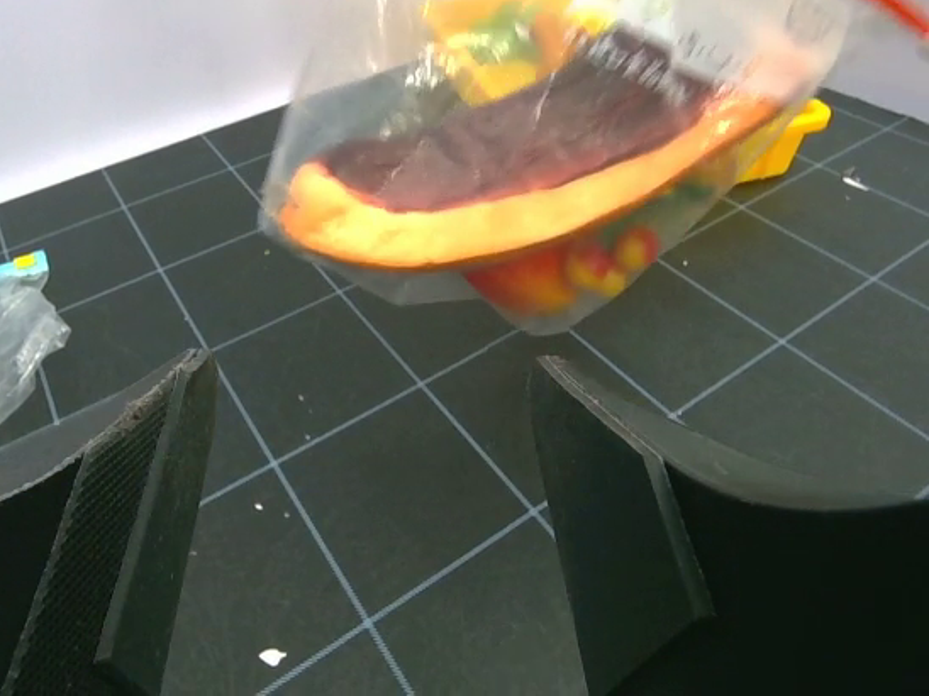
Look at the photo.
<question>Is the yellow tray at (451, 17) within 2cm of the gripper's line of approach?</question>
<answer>No</answer>
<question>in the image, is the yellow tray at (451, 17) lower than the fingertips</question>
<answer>No</answer>
